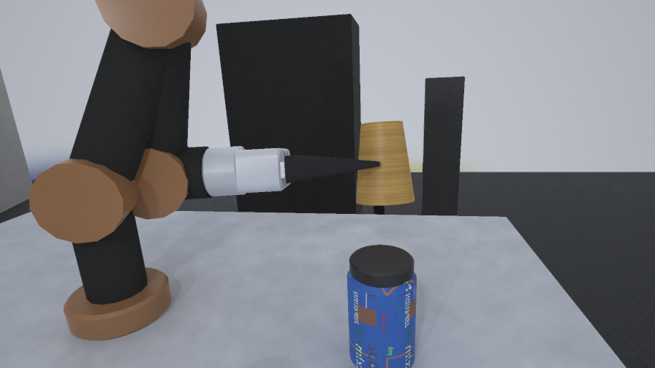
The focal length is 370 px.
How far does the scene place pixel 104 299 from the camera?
450 mm

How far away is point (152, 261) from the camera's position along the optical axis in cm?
63.3

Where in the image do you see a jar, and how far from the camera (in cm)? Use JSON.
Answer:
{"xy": [381, 307], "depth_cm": 33.8}

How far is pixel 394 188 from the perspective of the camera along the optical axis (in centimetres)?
47.1

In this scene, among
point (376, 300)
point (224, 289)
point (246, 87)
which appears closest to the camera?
point (376, 300)

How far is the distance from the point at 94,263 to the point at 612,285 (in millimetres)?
2461

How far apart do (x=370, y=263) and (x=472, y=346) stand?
0.164 metres

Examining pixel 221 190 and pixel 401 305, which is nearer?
pixel 401 305

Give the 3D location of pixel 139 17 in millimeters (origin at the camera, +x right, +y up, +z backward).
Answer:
(-185, 164, -365)

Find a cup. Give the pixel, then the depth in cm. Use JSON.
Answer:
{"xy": [391, 168], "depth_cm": 47.2}

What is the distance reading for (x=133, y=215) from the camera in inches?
18.31

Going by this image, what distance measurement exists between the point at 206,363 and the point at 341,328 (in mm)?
155

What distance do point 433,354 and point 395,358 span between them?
0.064 metres

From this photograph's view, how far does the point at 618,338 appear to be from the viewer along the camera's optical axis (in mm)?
1630

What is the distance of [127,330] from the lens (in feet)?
1.455

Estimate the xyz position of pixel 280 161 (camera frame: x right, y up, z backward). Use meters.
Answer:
(-0.057, 0.028, -0.449)

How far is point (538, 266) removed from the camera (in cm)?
55.8

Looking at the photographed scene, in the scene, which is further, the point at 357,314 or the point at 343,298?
the point at 343,298

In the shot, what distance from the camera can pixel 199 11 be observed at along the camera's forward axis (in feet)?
1.324
